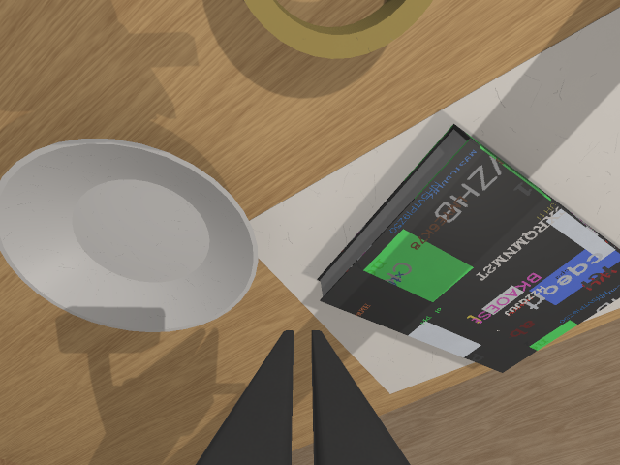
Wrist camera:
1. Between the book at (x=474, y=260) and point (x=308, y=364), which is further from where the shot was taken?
Point (x=308, y=364)
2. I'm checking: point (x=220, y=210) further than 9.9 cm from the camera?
Yes
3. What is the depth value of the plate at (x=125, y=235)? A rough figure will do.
Approximately 24 cm
